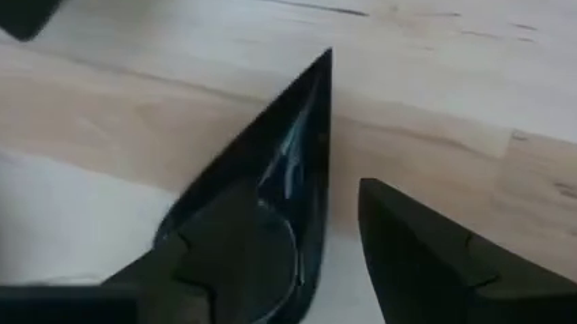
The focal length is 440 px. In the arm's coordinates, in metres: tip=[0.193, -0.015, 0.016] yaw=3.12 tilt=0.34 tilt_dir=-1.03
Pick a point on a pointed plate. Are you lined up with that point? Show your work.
Pointed plate: pixel (287, 144)
Going straight down, the gripper lands at: (313, 182)
Gap right in the picture ~ -0.007 m
Gap up in the picture ~ 0.011 m
Picture right, in the arm's axes = (cos(yaw), sin(yaw)) = (cos(3.12), sin(3.12)) = (-1.000, 0.022)
Picture up, in the arm's axes = (-sin(yaw), cos(yaw)) = (-0.022, -1.000)
Move = gap right * picture right + gap up * picture up = -0.007 * (-1.000, 0.022) + 0.011 * (-0.022, -1.000) = (0.007, -0.011) m
Goal = tip + move = (0.193, -0.015) + (0.007, -0.011) = (0.200, -0.026) m
Length of the move = sqrt(0.007**2 + (-0.011)**2) = 0.013 m
Lined up (within 0.02 m)? 0.013 < 0.02, so yes
